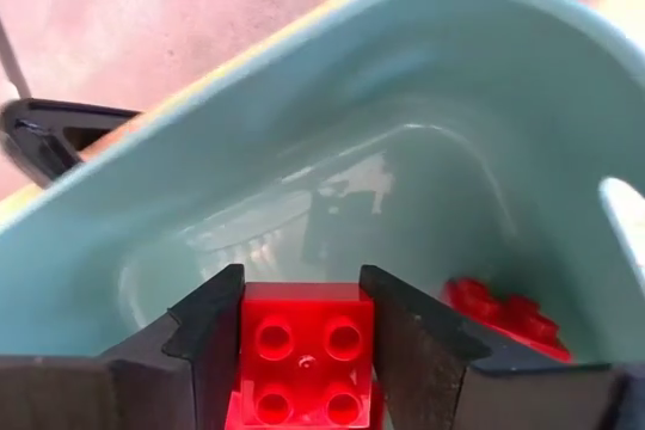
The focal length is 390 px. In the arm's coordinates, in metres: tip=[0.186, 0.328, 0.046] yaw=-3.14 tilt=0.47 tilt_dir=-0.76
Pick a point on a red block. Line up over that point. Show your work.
Red block: pixel (306, 357)
Spot straight below the gripper: (301, 286)
Error right in the picture ≈ 0.006 m
Error up in the picture ≈ -0.013 m
Picture right, in the arm's axes = (cos(yaw), sin(yaw)) = (cos(-3.14), sin(-3.14)) = (-1.000, -0.002)
Picture up, in the arm's axes = (-sin(yaw), cos(yaw)) = (0.002, -1.000)
Move = error right × picture right + error up × picture up = 0.006 × (-1.000, -0.002) + (-0.013) × (0.002, -1.000) = (-0.006, 0.013) m
Goal = tip + move = (0.186, 0.328) + (-0.006, 0.013) = (0.180, 0.341) m
Distance to move = √((-0.006)² + 0.013²) = 0.014 m
Lined up to begin with (within 0.02 m)? 0.014 < 0.02, so yes
